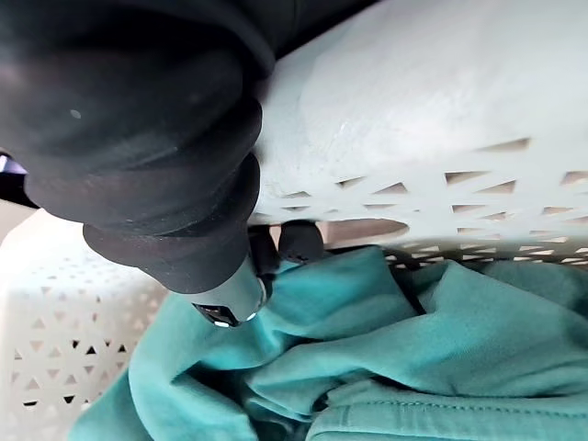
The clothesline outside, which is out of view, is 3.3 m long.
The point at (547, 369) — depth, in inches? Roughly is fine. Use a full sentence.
Looking through the camera, the point at (547, 369) is about 3in away.
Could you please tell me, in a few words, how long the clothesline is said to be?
3.3 m long
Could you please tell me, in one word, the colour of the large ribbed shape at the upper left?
Black
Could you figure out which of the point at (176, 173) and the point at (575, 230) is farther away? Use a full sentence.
Looking at the point at (176, 173) and the point at (575, 230), the one further back is the point at (575, 230).
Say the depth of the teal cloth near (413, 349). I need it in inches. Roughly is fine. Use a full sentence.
In camera coordinates, the teal cloth near (413, 349) has a depth of 4in.
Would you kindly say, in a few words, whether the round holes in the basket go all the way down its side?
The holes are mostly triangular, not round.
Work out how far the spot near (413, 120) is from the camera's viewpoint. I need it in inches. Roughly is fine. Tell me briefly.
The spot near (413, 120) lies at roughly 2in from the camera.
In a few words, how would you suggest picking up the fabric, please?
Pinch a fold and lift gently.
